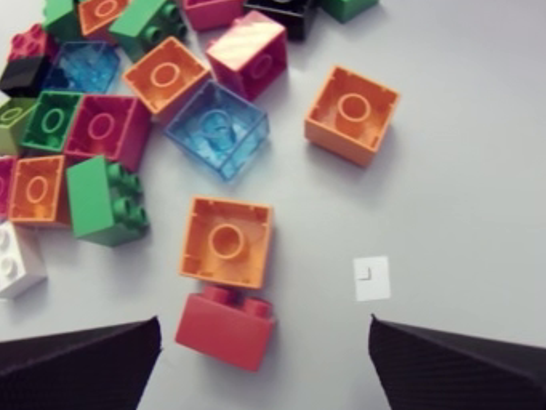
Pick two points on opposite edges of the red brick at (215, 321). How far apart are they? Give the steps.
Physical span ~ 3.2 cm
Edges: (183, 310), (269, 340)
Span in pixels = sqrt((269 - 183)**2 + (340 - 310)**2) = 91 px
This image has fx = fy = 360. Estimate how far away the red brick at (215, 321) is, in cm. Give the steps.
Distance = focal length * physical span / span in pixels = 360 * 3.2 / 91 = 12.7 cm
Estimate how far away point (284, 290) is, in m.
0.15
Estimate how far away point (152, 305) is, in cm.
15.7
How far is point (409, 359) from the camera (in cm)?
9.1
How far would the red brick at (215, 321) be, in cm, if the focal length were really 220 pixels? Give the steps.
Distance = focal length * physical span / span in pixels = 220 * 3.2 / 91 = 7.7 cm
